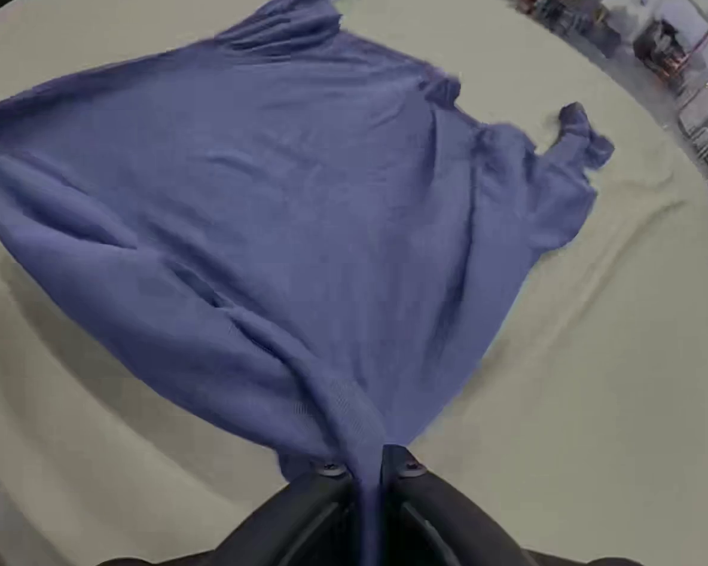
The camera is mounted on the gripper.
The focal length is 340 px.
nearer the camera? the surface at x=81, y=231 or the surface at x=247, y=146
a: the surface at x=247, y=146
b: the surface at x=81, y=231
b
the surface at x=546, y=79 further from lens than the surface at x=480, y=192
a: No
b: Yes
b
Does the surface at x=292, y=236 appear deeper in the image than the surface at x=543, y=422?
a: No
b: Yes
a
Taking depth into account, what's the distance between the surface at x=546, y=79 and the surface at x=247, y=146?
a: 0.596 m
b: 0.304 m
a
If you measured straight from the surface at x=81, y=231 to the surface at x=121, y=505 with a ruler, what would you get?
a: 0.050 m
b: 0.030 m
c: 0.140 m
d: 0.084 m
c
